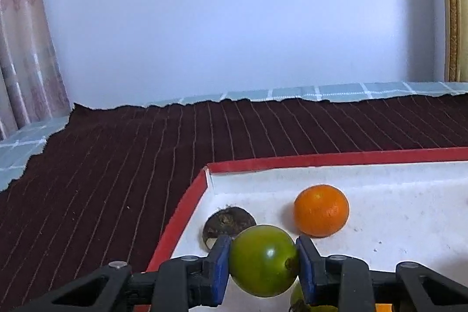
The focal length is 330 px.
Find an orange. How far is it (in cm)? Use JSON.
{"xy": [321, 207], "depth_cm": 24.0}
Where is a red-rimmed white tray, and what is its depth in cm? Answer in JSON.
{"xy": [415, 203], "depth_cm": 26.8}
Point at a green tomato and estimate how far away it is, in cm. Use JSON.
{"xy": [262, 260], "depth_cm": 12.9}
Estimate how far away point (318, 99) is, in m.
0.56
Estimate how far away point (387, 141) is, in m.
0.38
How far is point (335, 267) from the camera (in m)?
0.10
